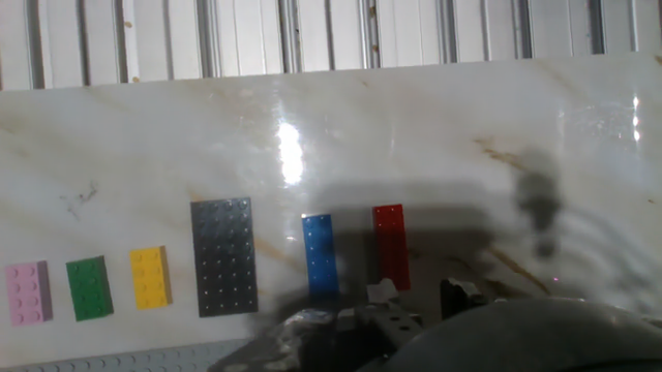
[INFO] measured depth of the wider black plate at pixel column 223, row 256: 26.0 centimeters
[INFO] distance from camera to point column 548, row 215: 27.6 centimeters
[INFO] depth at point column 334, row 196: 26.6 centimeters
[INFO] lens-to-point column 176, row 44 distance: 26.2 centimeters
[INFO] point column 281, row 37 camera range: 26.5 centimeters
[INFO] camera range to point column 102, row 131: 25.8 centimeters
[INFO] camera-to-point column 173, row 111 distance: 26.0 centimeters
